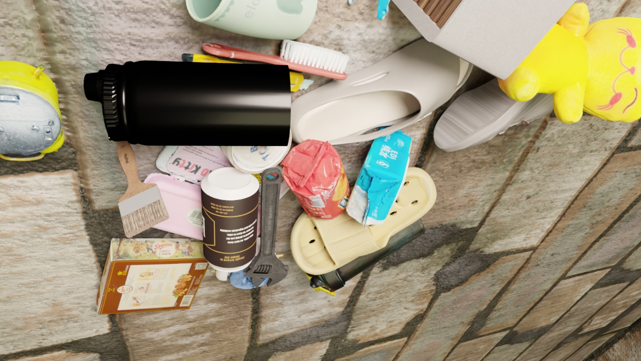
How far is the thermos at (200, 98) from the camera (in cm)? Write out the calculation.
Edge pixels: (85, 96), (290, 96)
True size across the line of sight ≈ 21.3 cm
Size in pixels = 290 - 85 = 205 px
Focal length ≈ 460 px
Depth = focal length * true size / size in pixels = 460 * 21.3 / 205 = 47.8 cm
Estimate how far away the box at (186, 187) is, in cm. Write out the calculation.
Edge pixels: (189, 146), (189, 237)
True size across the line of sight ≈ 12.7 cm
Size in pixels = 237 - 146 = 91 px
Depth = focal length * true size / size in pixels = 460 * 12.7 / 91 = 64.2 cm
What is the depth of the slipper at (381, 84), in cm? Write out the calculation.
Edge pixels: (293, 140), (463, 59)
True size across the line of sight ≈ 24.2 cm
Size in pixels = sqrt((463 - 293)^2 + (140 - 59)^2) = 188 px
Depth = focal length * true size / size in pixels = 460 * 24.2 / 188 = 59.2 cm
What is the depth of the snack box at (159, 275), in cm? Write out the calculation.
Edge pixels: (101, 276), (204, 275)
True size across the line of sight ≈ 16.0 cm
Size in pixels = sqrt((204 - 101)^2 + (276 - 275)^2) = 103 px
Depth = focal length * true size / size in pixels = 460 * 16.0 / 103 = 71.5 cm
